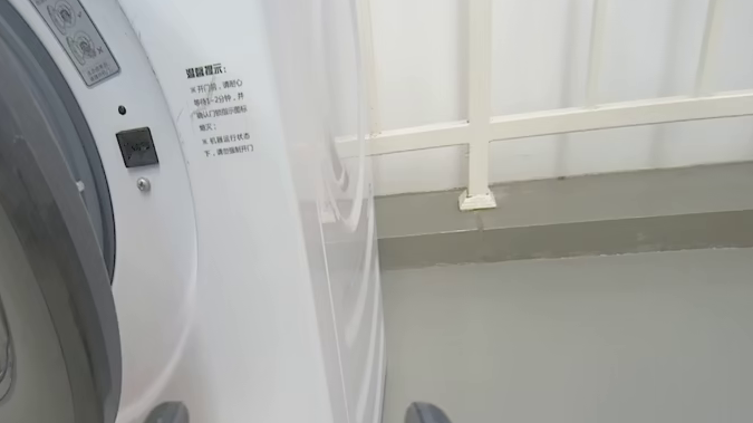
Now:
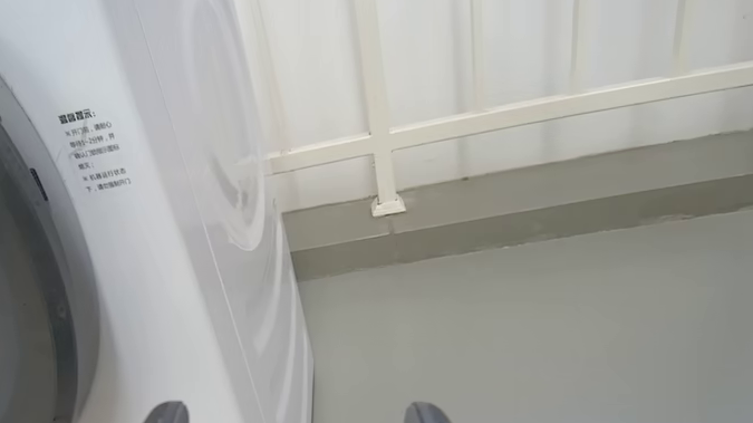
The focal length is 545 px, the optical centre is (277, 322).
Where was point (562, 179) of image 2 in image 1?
[670, 188]
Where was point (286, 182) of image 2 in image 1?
[373, 166]
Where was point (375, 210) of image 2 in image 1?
[463, 203]
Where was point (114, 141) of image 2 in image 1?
[242, 101]
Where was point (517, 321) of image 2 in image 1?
[610, 338]
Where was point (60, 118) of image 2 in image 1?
[187, 72]
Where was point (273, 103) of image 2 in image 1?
[366, 82]
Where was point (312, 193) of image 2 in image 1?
[396, 181]
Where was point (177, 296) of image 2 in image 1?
[285, 278]
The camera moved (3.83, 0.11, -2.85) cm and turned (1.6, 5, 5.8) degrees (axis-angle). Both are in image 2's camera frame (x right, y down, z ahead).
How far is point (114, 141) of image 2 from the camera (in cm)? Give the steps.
In image 1: (242, 101)
Lens distortion: small
Corrected for the turn = (242, 101) rotated by (-1.6, -5, -5.8) degrees = (173, 123)
Shift in x = 173 − 114 = 59 px
Pixels from centre = 173 − 277 = -104 px
Depth = (focal length × move right − pixels from centre × move ahead) / shift = (545 × 3.83 − (-104) × (-2.85)) / 59 = (2087.35 − 296.4) / 59 = 1790.95 / 59 = 30.4 cm
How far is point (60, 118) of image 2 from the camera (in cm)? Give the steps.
In image 1: (187, 72)
Lens distortion: small
Corrected for the turn = (187, 72) rotated by (-1.6, -5, -5.8) degrees = (114, 98)
Shift in x = 114 − 60 = 54 px
Pixels from centre = 114 − 277 = -163 px
Depth = (focal length × move right − pixels from centre × move ahead) / shift = (545 × 3.83 − (-163) × (-2.85)) / 54 = (2087.35 − 464.55) / 54 = 1622.8 / 54 = 30.1 cm
